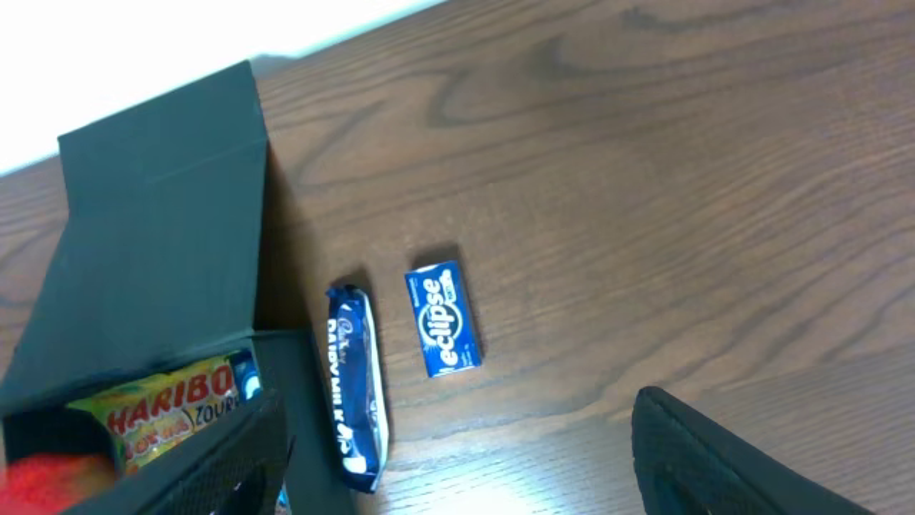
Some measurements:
Would a block dropped immediately to the image-left of the blue packet at (358, 398) crowd the space between the blue packet at (358, 398) and the yellow packet at (153, 409)?
a: yes
b: no
Answer: a
Tapping the yellow packet at (153, 409) on its right side as the camera sees it: will that move the yellow packet at (153, 409) away from the blue packet at (358, 398)?
a: no
b: yes
Answer: b
